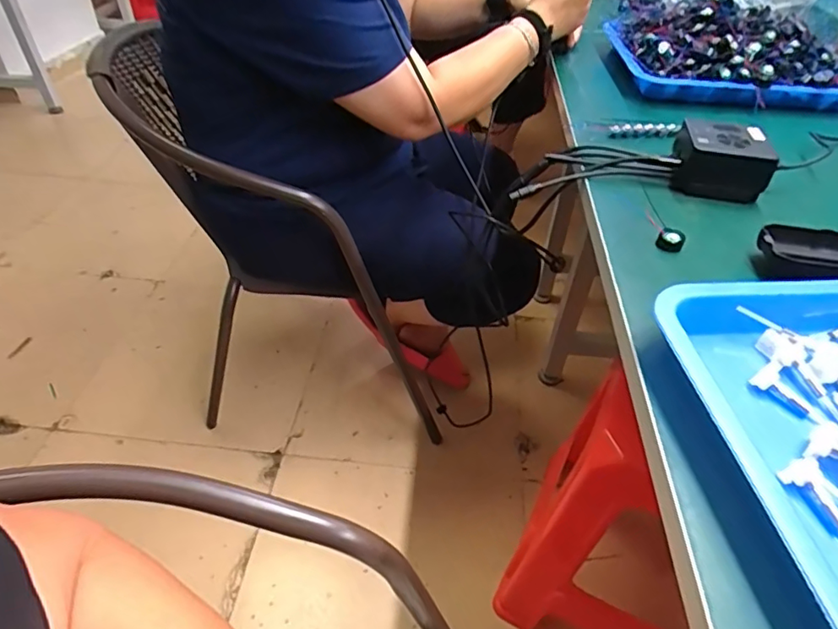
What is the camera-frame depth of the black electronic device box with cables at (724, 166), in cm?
53.9
